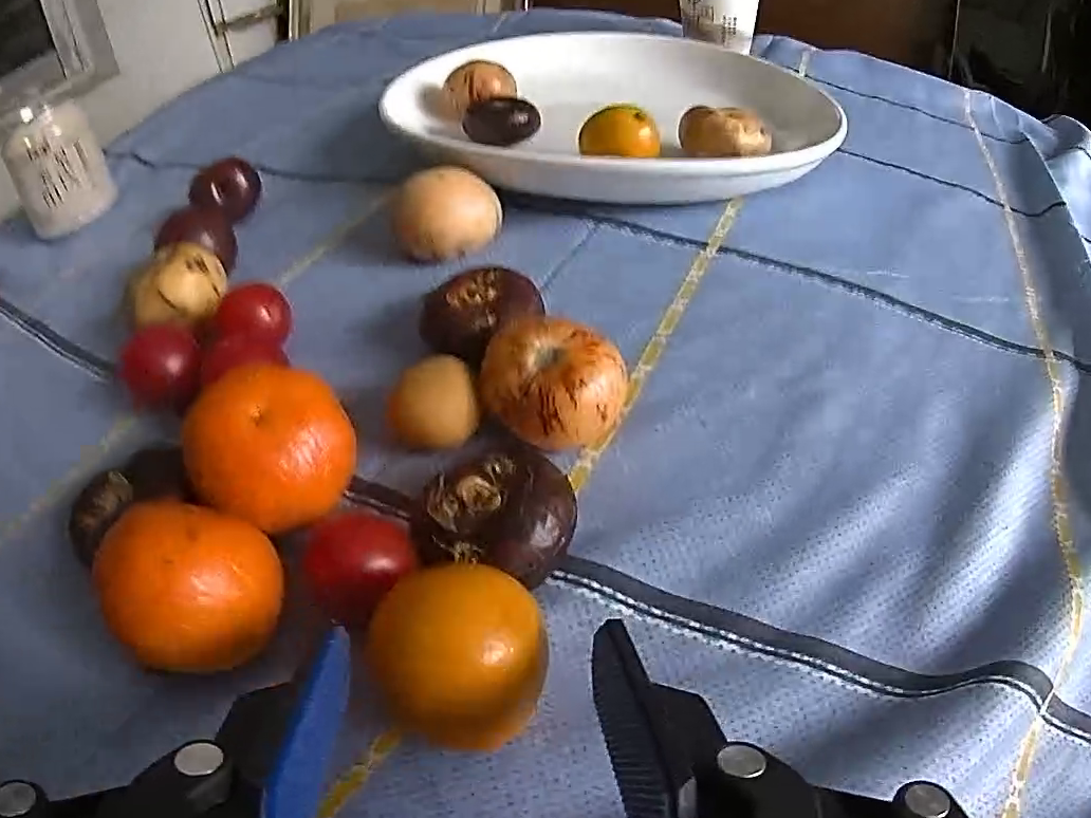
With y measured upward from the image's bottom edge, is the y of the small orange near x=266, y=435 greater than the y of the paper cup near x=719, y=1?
no
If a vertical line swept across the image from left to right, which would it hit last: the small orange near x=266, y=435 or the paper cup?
the paper cup
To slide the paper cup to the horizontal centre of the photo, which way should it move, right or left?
left
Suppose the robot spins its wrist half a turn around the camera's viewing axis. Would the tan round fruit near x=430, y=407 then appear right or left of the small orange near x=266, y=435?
left
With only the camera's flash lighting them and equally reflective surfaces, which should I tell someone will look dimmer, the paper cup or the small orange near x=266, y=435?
the paper cup
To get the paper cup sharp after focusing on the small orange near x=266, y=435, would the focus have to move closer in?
no
